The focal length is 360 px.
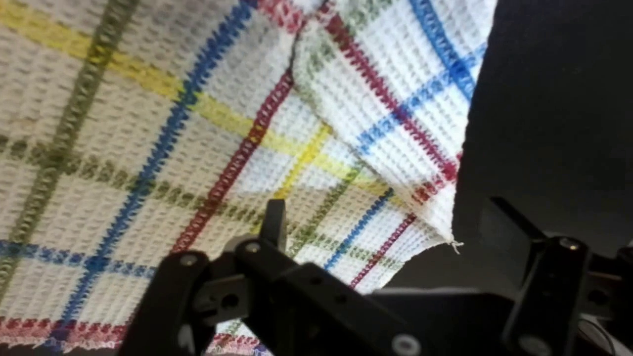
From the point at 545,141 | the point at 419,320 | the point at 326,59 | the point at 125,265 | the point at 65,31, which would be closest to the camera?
the point at 419,320

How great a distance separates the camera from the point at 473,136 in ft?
0.66

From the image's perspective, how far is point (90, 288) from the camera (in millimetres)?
164

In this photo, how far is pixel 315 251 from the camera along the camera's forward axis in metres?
0.21

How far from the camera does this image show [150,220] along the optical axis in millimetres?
157

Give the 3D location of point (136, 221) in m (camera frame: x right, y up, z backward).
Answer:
(-0.077, -0.019, -0.155)

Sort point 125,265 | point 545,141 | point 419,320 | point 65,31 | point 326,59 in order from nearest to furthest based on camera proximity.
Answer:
point 419,320, point 65,31, point 326,59, point 125,265, point 545,141

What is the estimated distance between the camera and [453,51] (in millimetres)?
161

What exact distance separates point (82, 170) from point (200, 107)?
0.162 feet

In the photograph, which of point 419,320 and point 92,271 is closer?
point 419,320

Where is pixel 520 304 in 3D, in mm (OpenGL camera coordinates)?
(46, -28, -82)

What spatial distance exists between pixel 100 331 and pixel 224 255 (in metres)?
0.11

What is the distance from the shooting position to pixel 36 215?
0.453ft

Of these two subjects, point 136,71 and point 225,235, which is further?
point 225,235

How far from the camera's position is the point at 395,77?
15.8cm

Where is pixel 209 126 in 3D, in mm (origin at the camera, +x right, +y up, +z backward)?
(-43, 20, -143)

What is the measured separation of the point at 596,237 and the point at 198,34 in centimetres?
37.0

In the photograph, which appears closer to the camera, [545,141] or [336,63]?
[336,63]

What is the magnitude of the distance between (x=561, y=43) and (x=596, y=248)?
24.5 cm

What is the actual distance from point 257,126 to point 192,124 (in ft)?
0.08

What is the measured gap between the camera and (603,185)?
28.2 cm

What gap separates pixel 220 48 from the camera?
5.10 inches

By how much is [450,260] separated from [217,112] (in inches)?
7.86
